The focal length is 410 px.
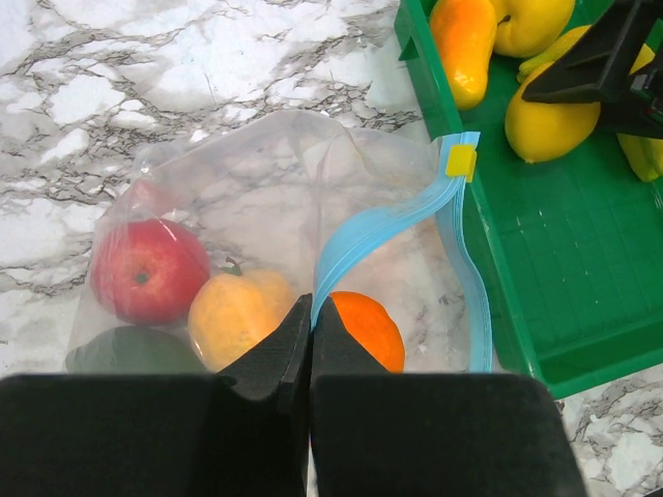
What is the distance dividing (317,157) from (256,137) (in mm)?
56

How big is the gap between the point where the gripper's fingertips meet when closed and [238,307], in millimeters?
113

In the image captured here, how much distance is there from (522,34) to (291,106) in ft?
0.698

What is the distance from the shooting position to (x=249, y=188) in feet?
1.129

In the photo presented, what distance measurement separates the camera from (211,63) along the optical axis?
36.0 cm

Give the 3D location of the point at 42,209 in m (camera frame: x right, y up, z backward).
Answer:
(-0.230, 0.035, -0.316)

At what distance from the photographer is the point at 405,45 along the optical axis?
0.380 metres

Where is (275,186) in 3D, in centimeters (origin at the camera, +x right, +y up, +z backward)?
(-5.1, 5.7, -34.8)

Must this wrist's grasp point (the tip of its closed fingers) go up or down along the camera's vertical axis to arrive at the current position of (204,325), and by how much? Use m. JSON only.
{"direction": "down", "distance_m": 0.026}

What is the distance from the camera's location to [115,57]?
0.348 meters

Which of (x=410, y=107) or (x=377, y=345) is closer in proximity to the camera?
(x=377, y=345)

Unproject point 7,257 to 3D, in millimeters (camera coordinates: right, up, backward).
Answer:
(-250, -3, -306)

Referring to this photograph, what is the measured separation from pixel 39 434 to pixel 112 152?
0.356m

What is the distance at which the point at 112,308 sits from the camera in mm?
261

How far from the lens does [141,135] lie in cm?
33.9

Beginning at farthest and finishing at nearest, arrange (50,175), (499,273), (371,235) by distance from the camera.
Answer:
1. (50,175)
2. (499,273)
3. (371,235)

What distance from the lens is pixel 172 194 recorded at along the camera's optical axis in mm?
333

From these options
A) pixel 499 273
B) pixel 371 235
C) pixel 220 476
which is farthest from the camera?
pixel 499 273

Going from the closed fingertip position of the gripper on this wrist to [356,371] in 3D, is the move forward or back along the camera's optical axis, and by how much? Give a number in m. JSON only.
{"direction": "back", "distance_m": 0.069}

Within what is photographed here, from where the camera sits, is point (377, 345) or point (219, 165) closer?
point (377, 345)

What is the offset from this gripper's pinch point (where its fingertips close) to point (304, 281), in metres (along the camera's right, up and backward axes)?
(-0.019, -0.004, -0.186)

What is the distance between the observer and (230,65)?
14.28 inches

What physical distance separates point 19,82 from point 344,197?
286 mm

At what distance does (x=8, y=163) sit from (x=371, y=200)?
295mm

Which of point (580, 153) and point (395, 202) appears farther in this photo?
point (580, 153)

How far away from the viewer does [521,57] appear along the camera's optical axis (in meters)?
0.405

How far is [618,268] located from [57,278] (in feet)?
1.600
